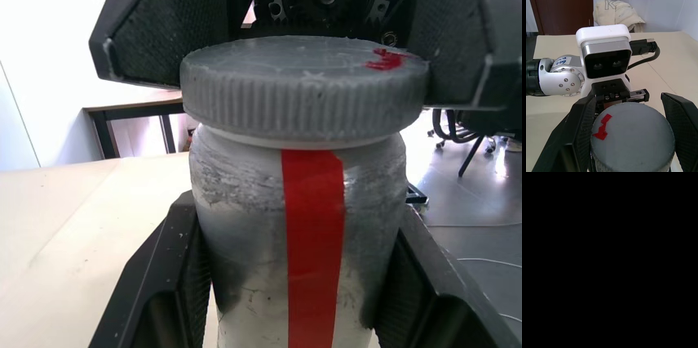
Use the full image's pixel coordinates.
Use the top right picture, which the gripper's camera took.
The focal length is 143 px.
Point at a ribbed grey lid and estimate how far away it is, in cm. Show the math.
Pixel: (631, 138)
Endpoints: (591, 137), (674, 137)
Size in pixels = 674 - 591 = 83 px
Real size ≈ 4.5 cm
Depth = focal length × real size / size in pixels = 143 × 4.5 / 83 = 7.8 cm
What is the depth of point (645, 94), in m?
0.155
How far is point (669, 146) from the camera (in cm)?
7.3
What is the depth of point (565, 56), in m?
0.223
